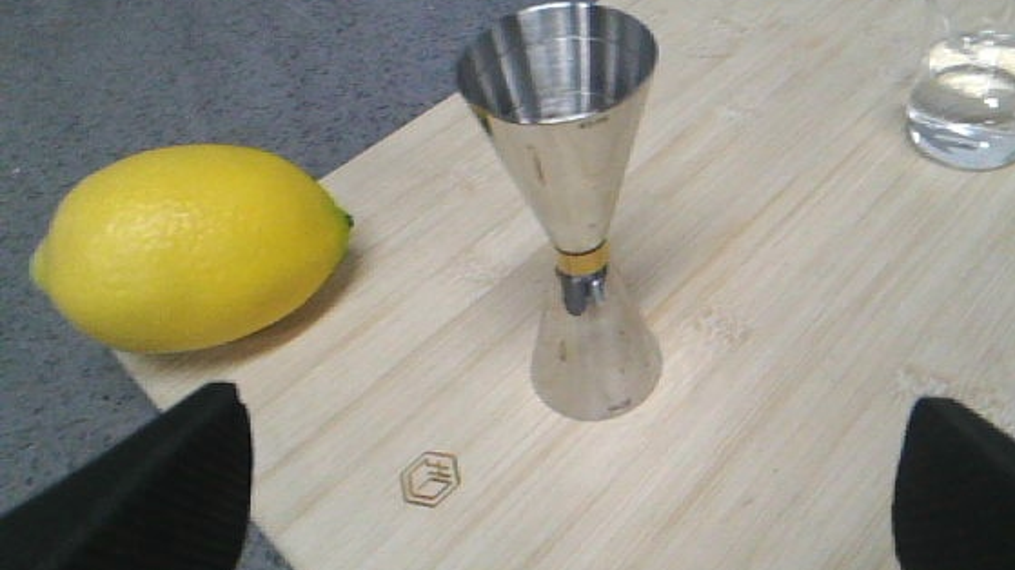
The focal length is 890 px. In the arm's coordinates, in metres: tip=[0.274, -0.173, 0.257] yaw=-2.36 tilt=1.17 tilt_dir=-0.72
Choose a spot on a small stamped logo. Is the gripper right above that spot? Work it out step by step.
Small stamped logo: at (429, 481)
Spot straight below the gripper: below the image
Error right in the image ≈ -0.058 m
Error up in the image ≈ 0.069 m
Image right, in the arm's axes = (cos(yaw), sin(yaw)) = (cos(-2.36), sin(-2.36)) = (-0.710, -0.704)
Image up, in the arm's axes = (-sin(yaw), cos(yaw)) = (0.704, -0.710)
Move = error right × image right + error up × image up = -0.058 × (-0.710, -0.704) + 0.069 × (0.704, -0.710) = (0.090, -0.008) m
New position = tip + move = (0.274, -0.173) + (0.090, -0.008) = (0.364, -0.181) m
Distance to move = √(0.090² + (-0.008)²) = 0.090 m
Lined up (within 0.02 m)? 0.090 ≥ 0.02, so no
